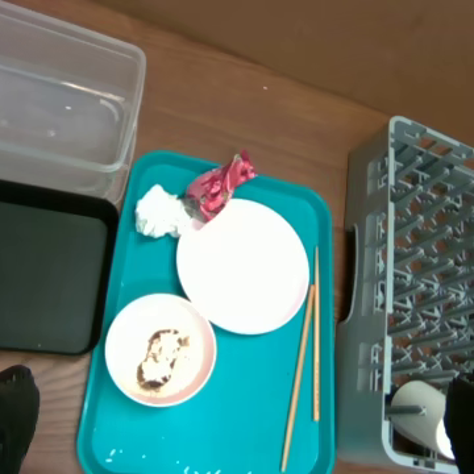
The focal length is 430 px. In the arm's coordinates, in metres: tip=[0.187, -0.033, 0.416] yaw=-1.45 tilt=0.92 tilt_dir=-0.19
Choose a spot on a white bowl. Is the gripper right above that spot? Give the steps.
White bowl: pixel (161, 311)
Going straight down, the gripper lands at: (94, 412)
Gap right in the picture ≈ 0.058 m
Gap up in the picture ≈ 0.109 m
Picture right, in the arm's axes = (cos(yaw), sin(yaw)) = (cos(-1.45), sin(-1.45)) = (0.121, -0.993)
Picture up, in the arm's axes = (-sin(yaw), cos(yaw)) = (0.993, 0.121)
Move = gap right × picture right + gap up × picture up = 0.058 × (0.121, -0.993) + 0.109 × (0.993, 0.121) = (0.115, -0.044) m
Goal = tip + move = (0.187, -0.033) + (0.115, -0.044) = (0.302, -0.077) m
Length of the move = √(0.115² + (-0.044)²) = 0.123 m
Lined up (within 0.02 m)? 0.123 ≥ 0.02, so no
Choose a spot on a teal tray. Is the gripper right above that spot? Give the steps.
Teal tray: pixel (213, 435)
Going straight down, the gripper lands at: (94, 412)
Gap right in the picture ≈ 0.136 m
Gap up in the picture ≈ -0.023 m
Picture right, in the arm's axes = (cos(yaw), sin(yaw)) = (cos(-1.45), sin(-1.45)) = (0.121, -0.993)
Picture up, in the arm's axes = (-sin(yaw), cos(yaw)) = (0.993, 0.121)
Move = gap right × picture right + gap up × picture up = 0.136 × (0.121, -0.993) + (-0.023) × (0.993, 0.121) = (-0.006, -0.138) m
Goal = tip + move = (0.187, -0.033) + (-0.006, -0.138) = (0.181, -0.171) m
Length of the move = √((-0.006)² + (-0.138)²) = 0.138 m
Lined up (within 0.02 m)? 0.138 ≥ 0.02, so no
